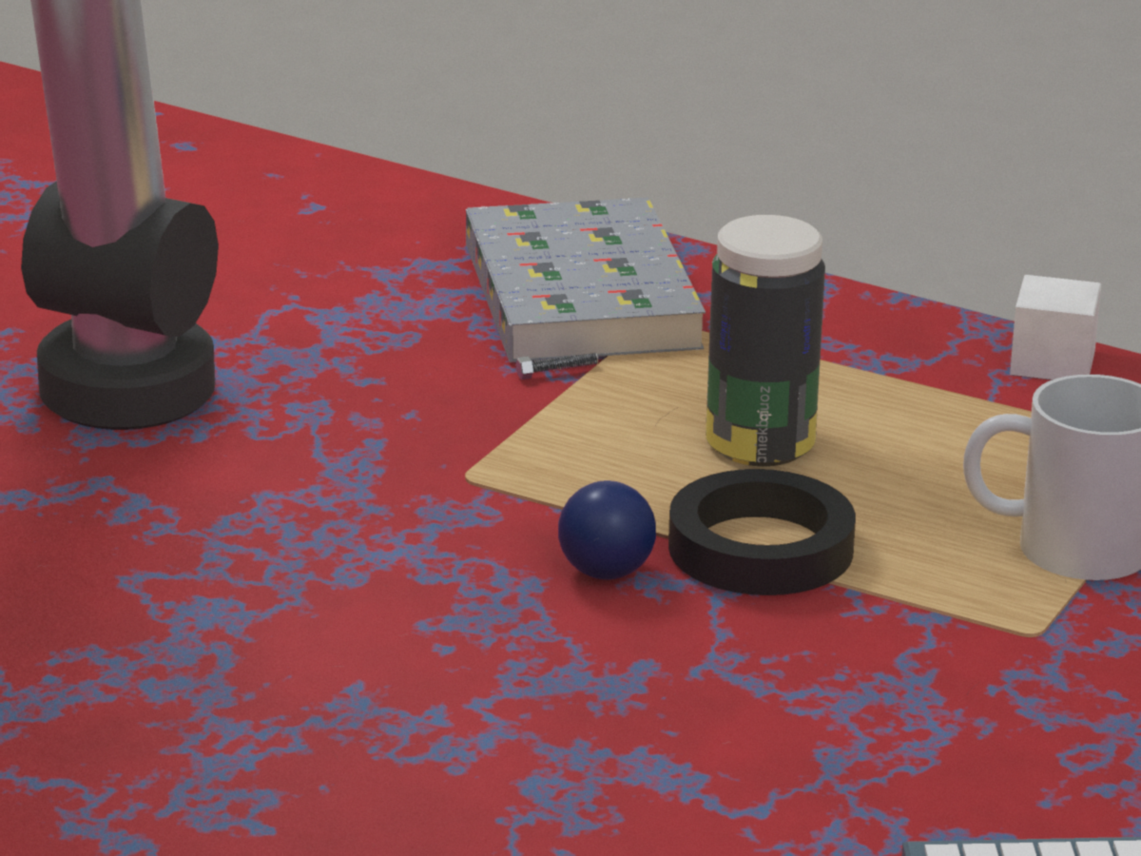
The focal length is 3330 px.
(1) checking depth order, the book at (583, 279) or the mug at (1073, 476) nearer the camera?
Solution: the mug
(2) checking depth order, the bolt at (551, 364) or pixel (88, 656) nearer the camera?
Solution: pixel (88, 656)
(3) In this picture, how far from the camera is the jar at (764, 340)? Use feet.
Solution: 6.5 feet
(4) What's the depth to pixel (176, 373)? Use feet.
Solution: 6.8 feet
